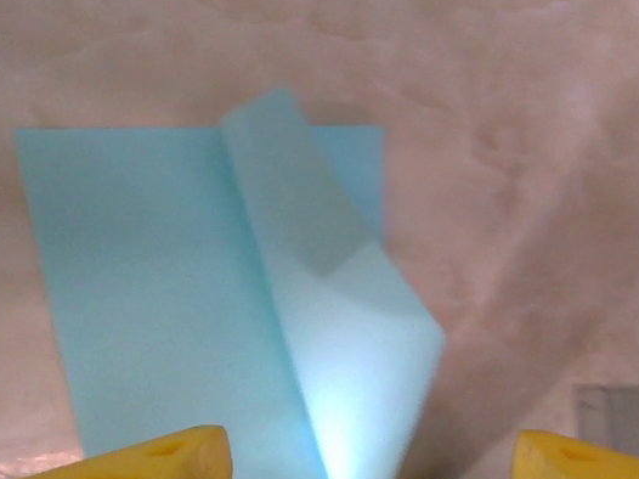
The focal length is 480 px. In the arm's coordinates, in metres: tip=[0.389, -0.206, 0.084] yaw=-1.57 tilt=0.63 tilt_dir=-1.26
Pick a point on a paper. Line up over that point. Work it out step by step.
Paper: pixel (211, 304)
Spot straight below the gripper: (244, 338)
Offset right in the picture: about -0.009 m
Offset up in the picture: about 0.013 m
Picture right, in the arm's axes = (cos(yaw), sin(yaw)) = (cos(-1.57), sin(-1.57)) = (0.001, -1.000)
Picture up, in the arm's axes = (-sin(yaw), cos(yaw)) = (1.000, 0.001)
Move = offset right * picture right + offset up * picture up = -0.009 * (0.001, -1.000) + 0.013 * (1.000, 0.001) = (0.013, 0.009) m
Target = tip + move = (0.389, -0.206) + (0.013, 0.009) = (0.402, -0.197) m
Distance to move = sqrt(0.013^2 + 0.009^2) = 0.016 m
Lined up before the move (within 0.02 m)? 0.016 < 0.02, so yes
